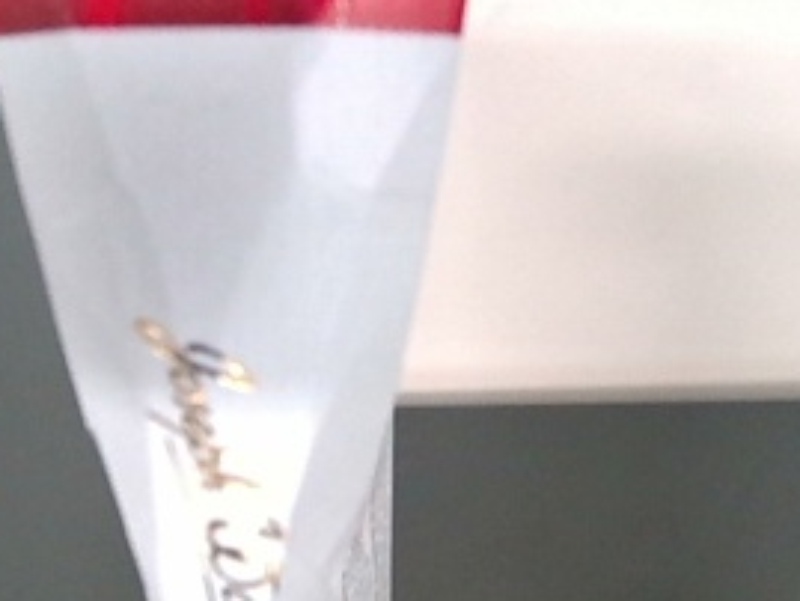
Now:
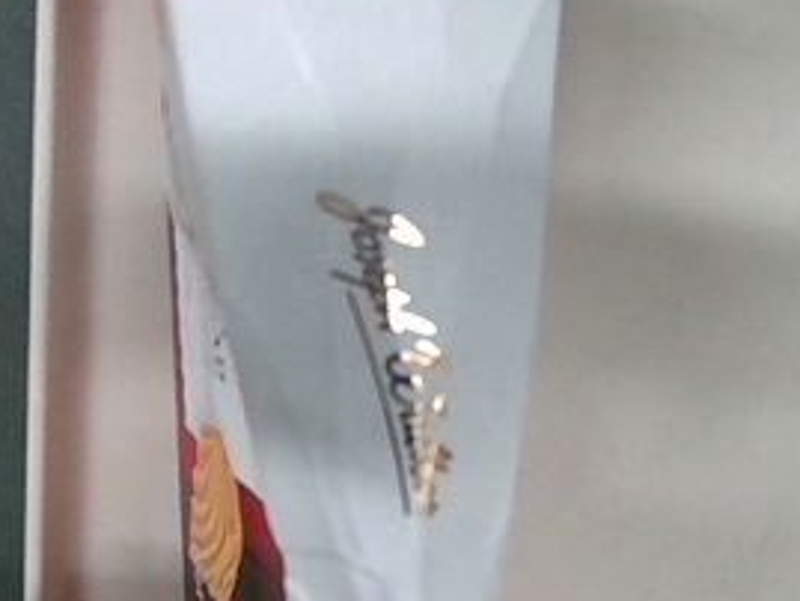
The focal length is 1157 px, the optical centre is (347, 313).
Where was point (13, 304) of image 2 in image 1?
out of view
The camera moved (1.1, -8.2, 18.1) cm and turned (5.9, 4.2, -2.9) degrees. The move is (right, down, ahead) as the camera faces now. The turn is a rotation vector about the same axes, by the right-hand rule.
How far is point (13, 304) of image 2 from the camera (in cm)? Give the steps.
Same point in image 1: out of view, so can't triangulate
Depth ≈ 20.9 cm
